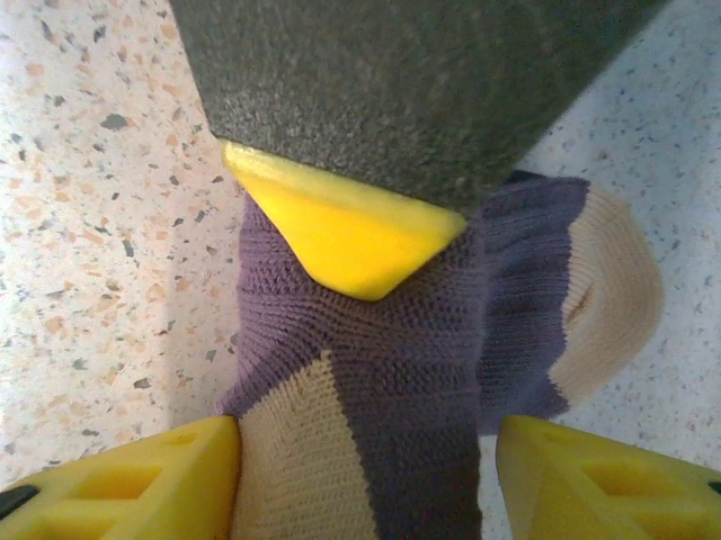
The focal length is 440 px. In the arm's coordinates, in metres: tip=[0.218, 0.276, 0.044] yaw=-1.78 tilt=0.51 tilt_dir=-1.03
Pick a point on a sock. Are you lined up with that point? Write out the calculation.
Sock: at (428, 338)
Where the gripper would land: (368, 438)
Offset right in the image: about 0.007 m
Offset up in the image: about 0.024 m
Image right, in the arm's axes = (cos(yaw), sin(yaw)) = (cos(-1.78), sin(-1.78)) = (-0.208, -0.978)
Image up, in the arm's axes = (-sin(yaw), cos(yaw)) = (0.978, -0.208)
Move = offset right * image right + offset up * image up = 0.007 * (-0.208, -0.978) + 0.024 * (0.978, -0.208) = (0.022, -0.012) m
Target = tip + move = (0.218, 0.276) + (0.022, -0.012) = (0.240, 0.264) m
Distance to move = sqrt(0.022^2 + (-0.012)^2) = 0.025 m
Lined up (within 0.02 m)? 0.025 >= 0.02, so no
